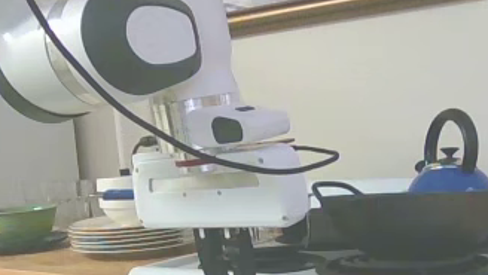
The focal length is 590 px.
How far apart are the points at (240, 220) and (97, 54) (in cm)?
19.5
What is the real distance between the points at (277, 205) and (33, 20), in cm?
25.0
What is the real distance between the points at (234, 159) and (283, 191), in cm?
5.4
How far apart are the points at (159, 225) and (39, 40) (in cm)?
21.9
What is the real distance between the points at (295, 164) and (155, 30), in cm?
16.5
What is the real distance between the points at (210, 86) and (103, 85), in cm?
10.7
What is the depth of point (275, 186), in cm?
52.1
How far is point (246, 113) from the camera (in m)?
0.54
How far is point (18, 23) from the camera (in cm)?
49.0
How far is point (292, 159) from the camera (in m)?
0.54
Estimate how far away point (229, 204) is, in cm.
55.9
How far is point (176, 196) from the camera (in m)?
0.59
